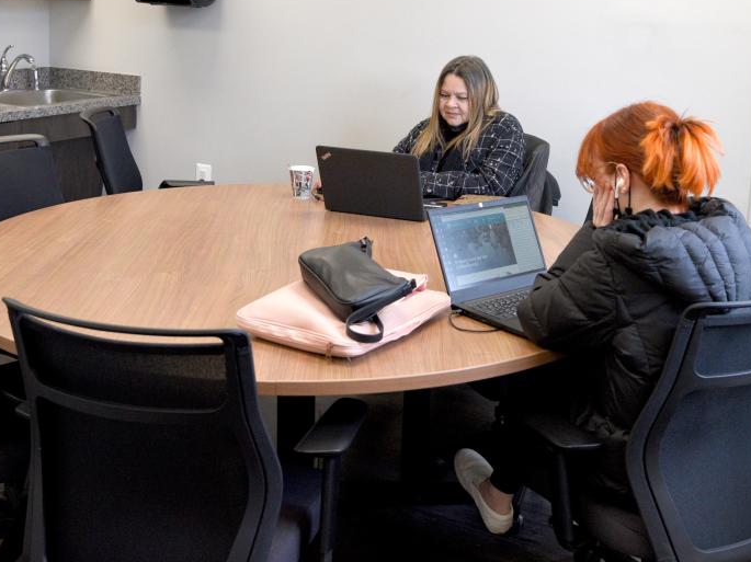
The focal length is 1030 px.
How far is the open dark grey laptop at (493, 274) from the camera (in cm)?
245.5
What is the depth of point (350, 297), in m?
2.119
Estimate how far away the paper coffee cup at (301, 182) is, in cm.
344.5
